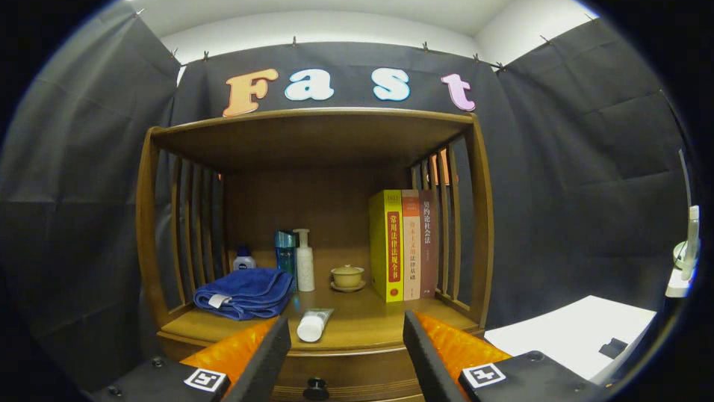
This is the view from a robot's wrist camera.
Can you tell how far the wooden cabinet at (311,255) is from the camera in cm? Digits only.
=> 67.5
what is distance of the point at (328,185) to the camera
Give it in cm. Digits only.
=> 75.6
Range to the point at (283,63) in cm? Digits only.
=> 111.3
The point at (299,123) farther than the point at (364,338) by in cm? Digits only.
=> 6.9
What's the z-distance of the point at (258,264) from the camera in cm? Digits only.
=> 69.0
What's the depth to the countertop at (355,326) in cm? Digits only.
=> 39.9
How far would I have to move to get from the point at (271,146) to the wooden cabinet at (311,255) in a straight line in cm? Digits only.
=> 36.3
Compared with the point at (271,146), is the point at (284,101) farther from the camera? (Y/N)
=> Y
